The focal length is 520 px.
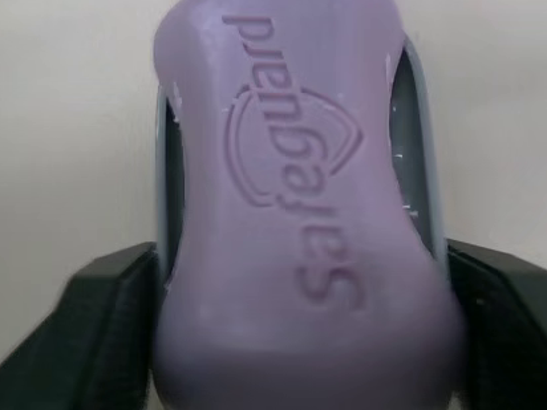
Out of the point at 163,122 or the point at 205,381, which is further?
the point at 163,122

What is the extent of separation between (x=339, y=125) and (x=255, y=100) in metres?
0.015

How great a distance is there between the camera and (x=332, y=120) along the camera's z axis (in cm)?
8.7

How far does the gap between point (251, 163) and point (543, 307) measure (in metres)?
0.046

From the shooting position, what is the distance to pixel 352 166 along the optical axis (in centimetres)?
8.3

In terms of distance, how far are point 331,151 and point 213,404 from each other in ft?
0.139

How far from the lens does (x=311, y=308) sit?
73 millimetres

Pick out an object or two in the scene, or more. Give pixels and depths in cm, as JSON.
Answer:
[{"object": "tray", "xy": [414, 154], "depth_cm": 9.8}]

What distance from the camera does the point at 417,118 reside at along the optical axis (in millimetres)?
101

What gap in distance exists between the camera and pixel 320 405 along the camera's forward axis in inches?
2.82

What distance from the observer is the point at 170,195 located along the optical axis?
0.314ft

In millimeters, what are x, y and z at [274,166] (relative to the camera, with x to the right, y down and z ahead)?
(0, -6, 82)

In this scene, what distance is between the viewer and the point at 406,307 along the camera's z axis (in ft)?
0.246

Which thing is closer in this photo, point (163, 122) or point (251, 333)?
point (251, 333)

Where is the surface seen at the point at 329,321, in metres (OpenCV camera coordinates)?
(0.008, 0.016, 0.073)

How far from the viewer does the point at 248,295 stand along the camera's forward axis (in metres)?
0.074

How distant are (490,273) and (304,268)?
0.090 ft
